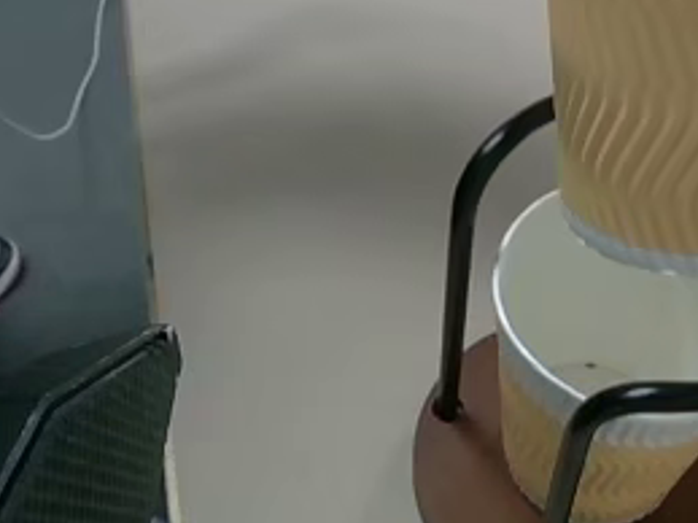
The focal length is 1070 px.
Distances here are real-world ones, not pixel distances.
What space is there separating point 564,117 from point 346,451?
0.16m

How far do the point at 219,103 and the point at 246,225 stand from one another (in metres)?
0.06

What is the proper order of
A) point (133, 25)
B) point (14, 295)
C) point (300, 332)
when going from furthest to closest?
point (14, 295), point (133, 25), point (300, 332)

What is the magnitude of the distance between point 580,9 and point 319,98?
0.24 meters

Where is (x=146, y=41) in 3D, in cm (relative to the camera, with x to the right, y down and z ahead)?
(-8.4, -9.3, 45.4)

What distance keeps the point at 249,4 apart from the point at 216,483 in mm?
224

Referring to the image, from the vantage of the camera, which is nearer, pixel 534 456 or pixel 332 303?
pixel 534 456

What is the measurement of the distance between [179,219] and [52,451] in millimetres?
324

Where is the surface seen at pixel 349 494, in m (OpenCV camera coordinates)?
(0.001, 0.072, 0.330)

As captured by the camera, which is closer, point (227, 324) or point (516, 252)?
point (516, 252)

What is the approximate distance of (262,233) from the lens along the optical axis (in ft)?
1.28

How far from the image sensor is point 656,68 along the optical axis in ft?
0.61

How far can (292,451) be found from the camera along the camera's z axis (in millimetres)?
339

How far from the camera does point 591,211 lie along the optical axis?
21.8 centimetres

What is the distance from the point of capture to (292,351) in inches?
14.21

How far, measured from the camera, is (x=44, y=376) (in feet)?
0.28

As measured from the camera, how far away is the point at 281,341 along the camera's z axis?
36.3 centimetres

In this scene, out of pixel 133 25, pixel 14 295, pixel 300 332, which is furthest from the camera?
pixel 14 295

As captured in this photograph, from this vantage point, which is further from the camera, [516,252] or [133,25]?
[133,25]

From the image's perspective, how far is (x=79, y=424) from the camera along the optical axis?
8.1cm

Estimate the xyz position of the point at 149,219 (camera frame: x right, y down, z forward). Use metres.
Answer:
(-0.072, -0.015, 0.398)

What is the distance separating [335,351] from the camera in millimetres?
360

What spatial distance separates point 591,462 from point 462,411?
0.09 meters
